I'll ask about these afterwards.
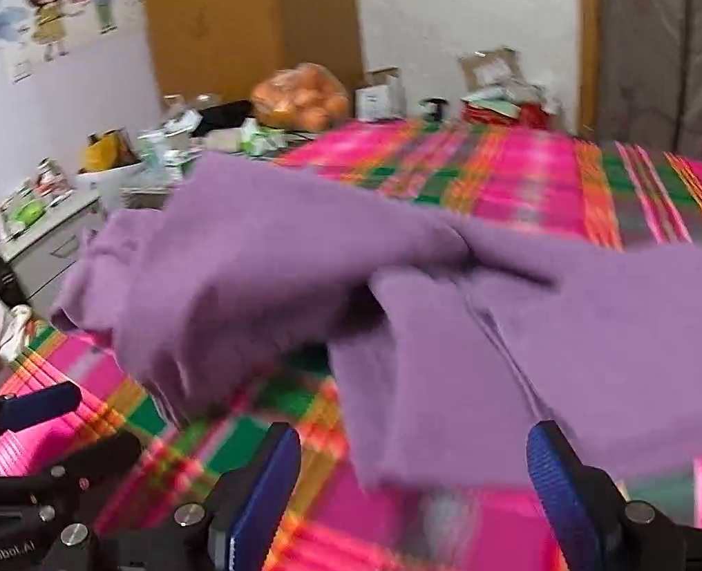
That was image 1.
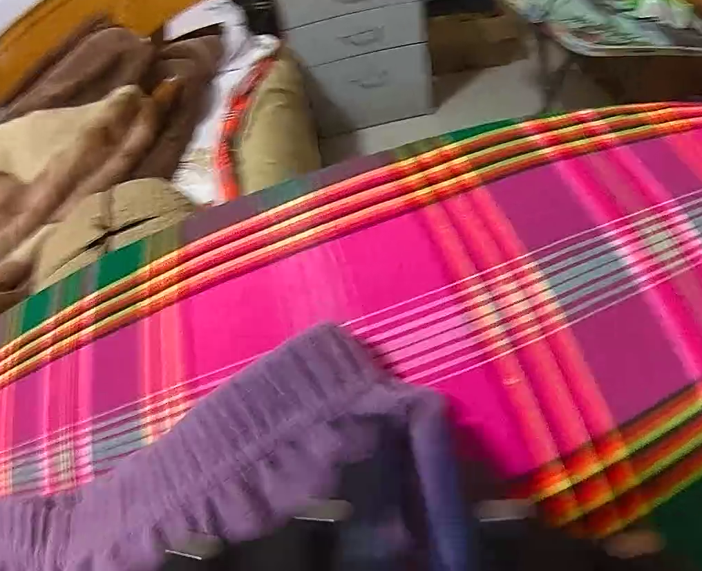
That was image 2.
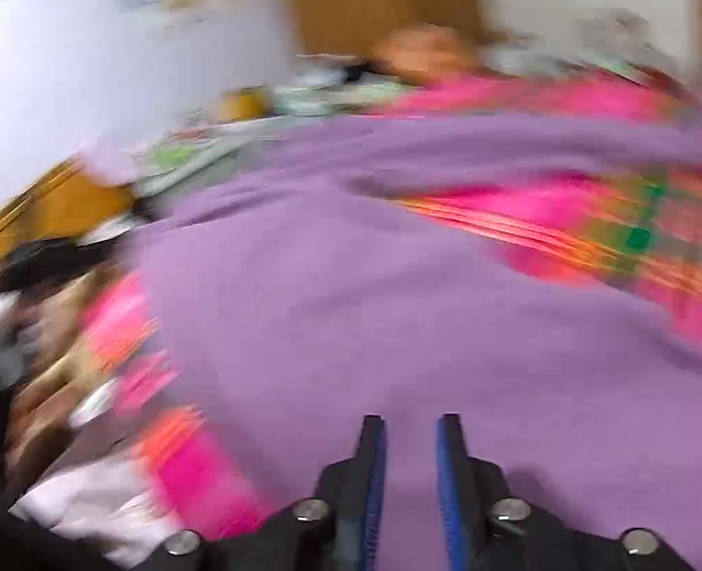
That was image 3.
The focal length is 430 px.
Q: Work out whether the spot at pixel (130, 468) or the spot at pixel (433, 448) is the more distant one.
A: spot at pixel (130, 468)
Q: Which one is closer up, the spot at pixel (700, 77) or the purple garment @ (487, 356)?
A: purple garment @ (487, 356)
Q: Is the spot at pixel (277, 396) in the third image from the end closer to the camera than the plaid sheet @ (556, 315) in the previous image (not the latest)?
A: No
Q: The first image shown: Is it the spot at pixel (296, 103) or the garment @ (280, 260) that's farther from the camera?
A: spot at pixel (296, 103)
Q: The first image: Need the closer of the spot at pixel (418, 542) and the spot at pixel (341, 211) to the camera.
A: spot at pixel (418, 542)
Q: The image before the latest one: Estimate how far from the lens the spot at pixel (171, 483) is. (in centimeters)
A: 12.8
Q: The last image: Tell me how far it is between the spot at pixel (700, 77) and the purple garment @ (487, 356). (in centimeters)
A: 196.3
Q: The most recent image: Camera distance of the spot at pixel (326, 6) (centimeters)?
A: 145.5
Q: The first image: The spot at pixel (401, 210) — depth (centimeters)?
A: 23.7
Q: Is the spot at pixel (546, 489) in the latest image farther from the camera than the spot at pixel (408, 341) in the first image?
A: No
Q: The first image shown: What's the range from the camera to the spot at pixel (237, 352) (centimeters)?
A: 20.6
